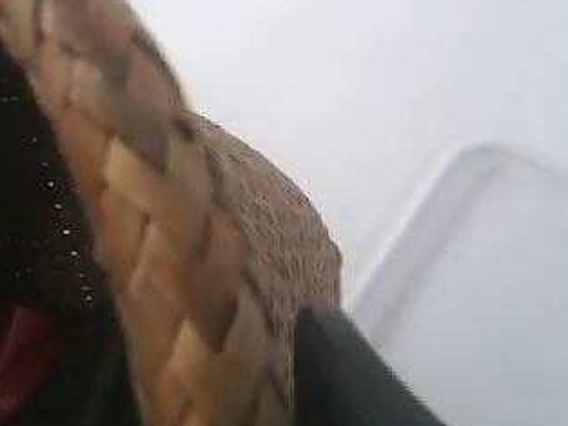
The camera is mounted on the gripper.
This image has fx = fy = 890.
What distance separates pixel [458, 48] from the camera? 54.6 centimeters
How far back from the lens is pixel [236, 0]? 56.5 centimeters
What's the camera depth reading for pixel [563, 42]? 54.7 centimeters
Pixel [565, 29] is less than 100 centimeters from camera, true? (yes/no) Yes
Measure pixel [407, 316] to pixel [565, 29], straight line. 21.1 centimeters
Along the viewing direction, how far away is pixel [407, 316]? 47.1 centimeters
What depth would a depth sensor at the camera report for pixel [434, 370]? 45.9 centimeters
What is the distance between the camera and pixel [429, 379]? 45.7 centimeters
